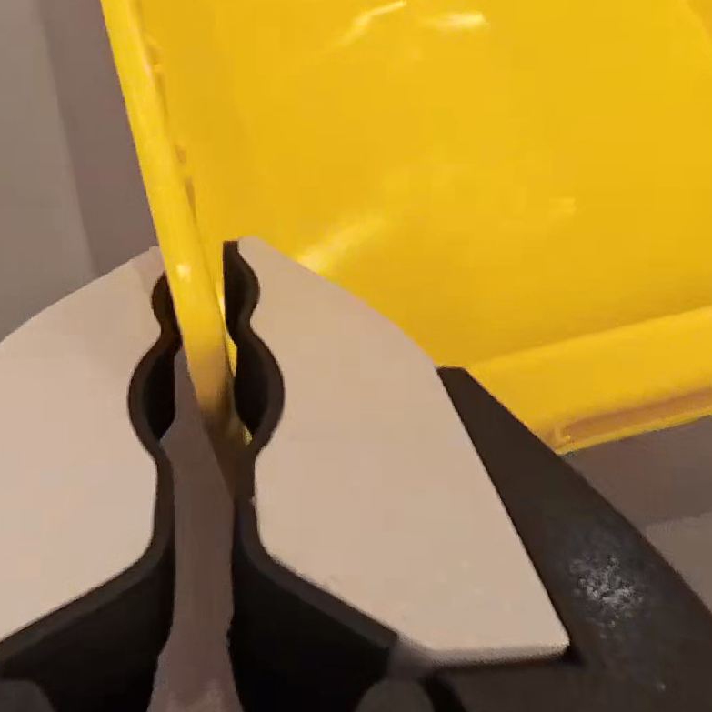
[request] Camera-to-spot at pixel [389, 646] range? Give it in m. Number only.
[reply] 0.067
[request] Camera-to-spot at pixel [478, 424] range? Give it in m. Number only.
[reply] 0.092
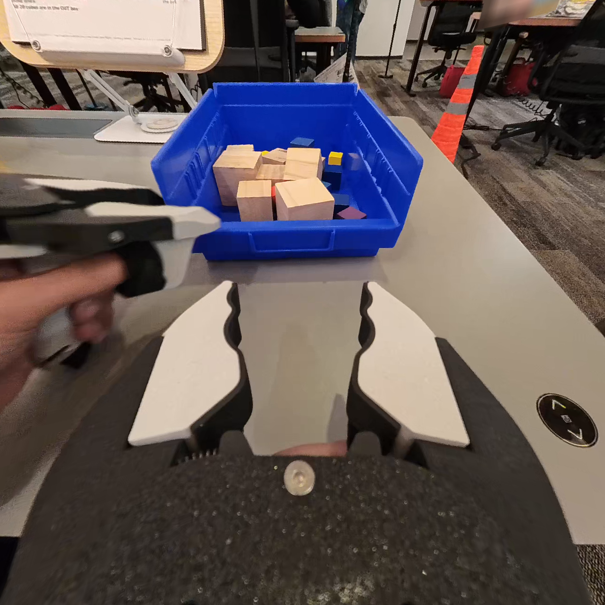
[request] Camera-to-spot at pixel [14, 24] range? Give it in m. Number only.
[reply] 0.371
[request] Camera-to-spot at pixel [337, 148] range? Give it in m. Number only.
[reply] 0.428
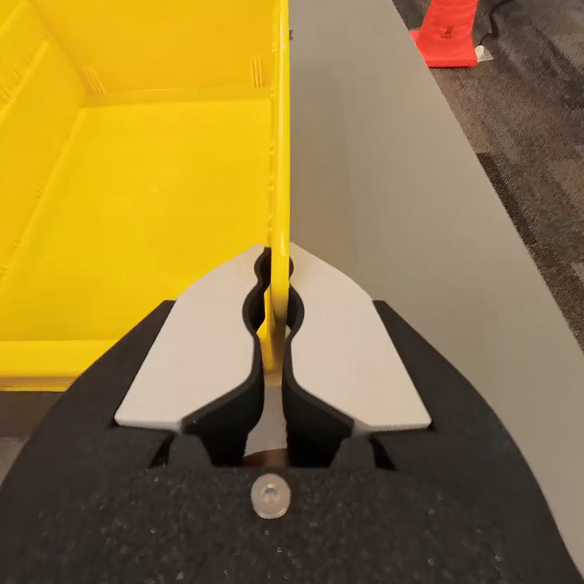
[request] Camera-to-spot at pixel [127, 352] range? Give it in m. Number only.
[reply] 0.076
[request] Camera-to-spot at pixel [359, 265] range? Give it in m. Number only.
[reply] 0.218
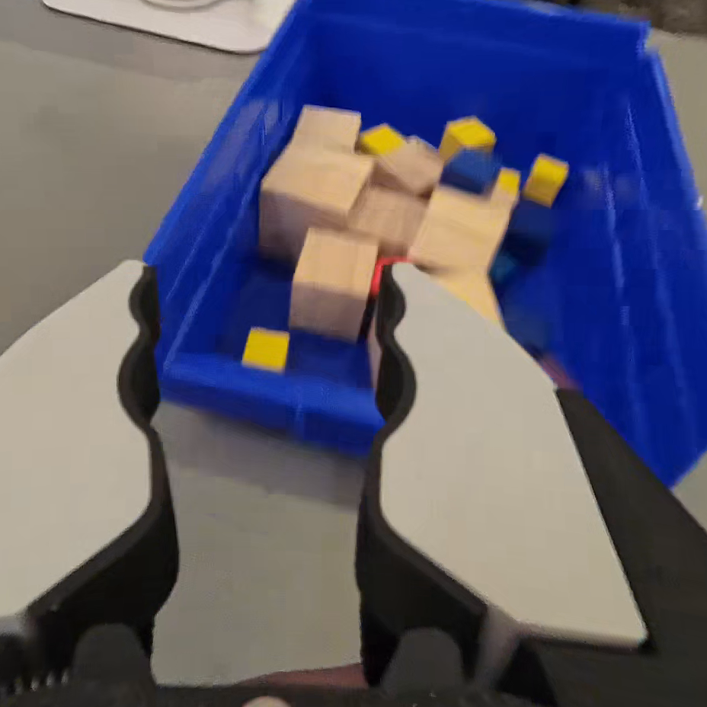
[request] Camera-to-spot at pixel [179, 702] range? Give it in m. Number only.
[reply] 0.052
[request] Camera-to-spot at pixel [457, 368] range? Give it in m. Number only.
[reply] 0.098
